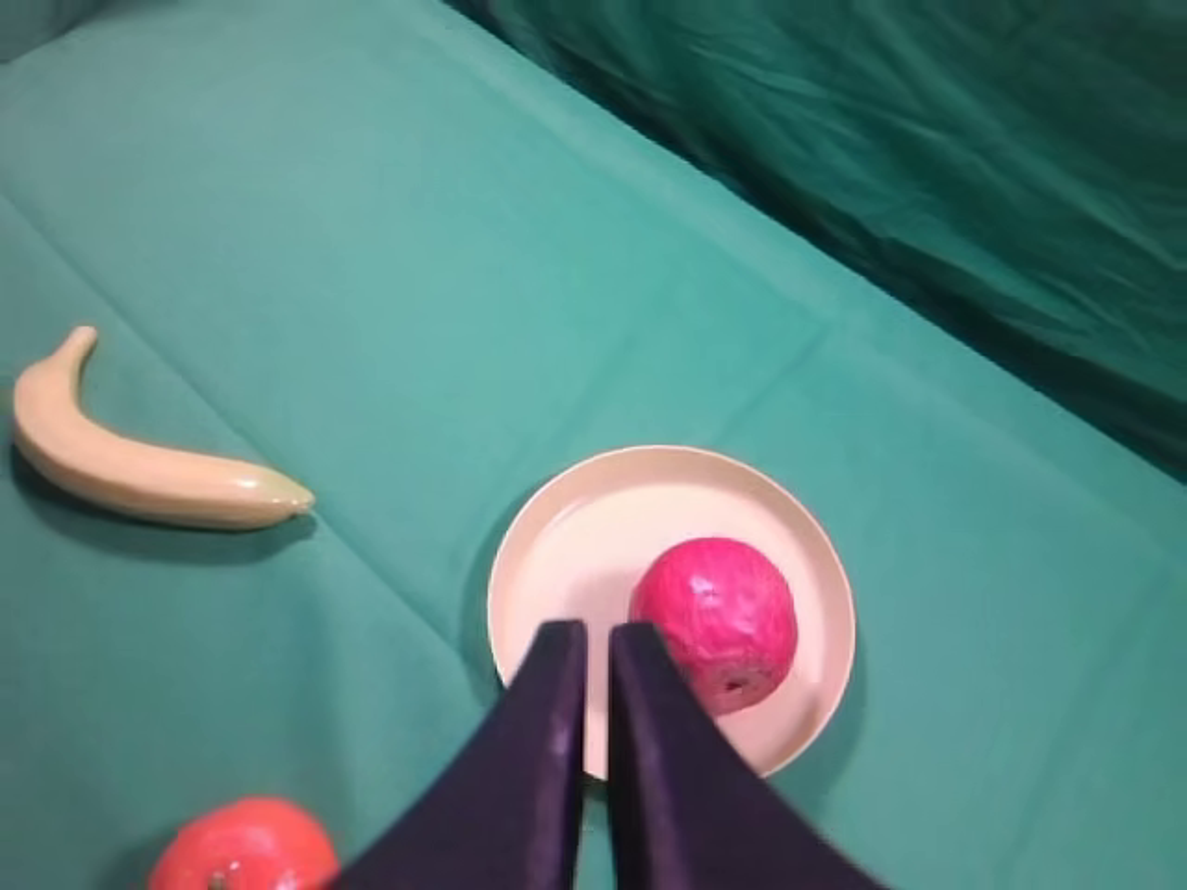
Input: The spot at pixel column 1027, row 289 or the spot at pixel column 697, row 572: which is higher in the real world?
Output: spot at pixel column 697, row 572
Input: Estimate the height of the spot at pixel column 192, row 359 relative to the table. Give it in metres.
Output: 0.000
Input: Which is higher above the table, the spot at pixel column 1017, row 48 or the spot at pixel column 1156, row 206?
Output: spot at pixel column 1017, row 48
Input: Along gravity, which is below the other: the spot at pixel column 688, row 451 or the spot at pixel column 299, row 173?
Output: spot at pixel column 299, row 173
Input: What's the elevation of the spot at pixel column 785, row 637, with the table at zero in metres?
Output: 0.061
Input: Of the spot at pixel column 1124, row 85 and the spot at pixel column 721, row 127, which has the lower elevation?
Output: spot at pixel column 721, row 127
